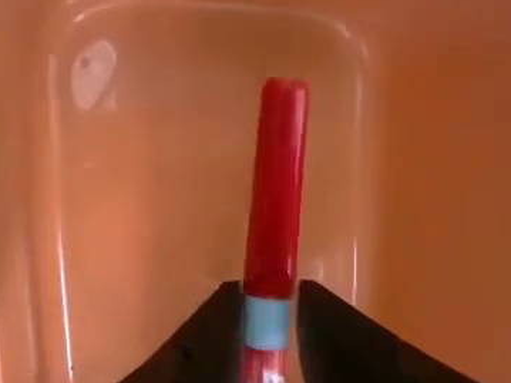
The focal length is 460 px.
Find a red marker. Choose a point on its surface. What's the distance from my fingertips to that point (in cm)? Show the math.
Where the fingertips would meet: at (274, 298), depth ≈ 10.9 cm
Red marker: at (269, 281), depth ≈ 9.5 cm
Ahead = object depth − fingertip depth = 9.5 − 10.9 = -1.4 cm
Right of the fingertips ≈ -0.2 cm
Down from the fingertips ≈ -0.6 cm
Distance = √(ahead² + right² + down²) = √((-1.4)² + (-0.2)² + (-0.6)²) = 1.5 cm
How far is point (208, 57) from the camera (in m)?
0.146
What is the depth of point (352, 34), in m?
0.155
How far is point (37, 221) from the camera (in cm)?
13.7
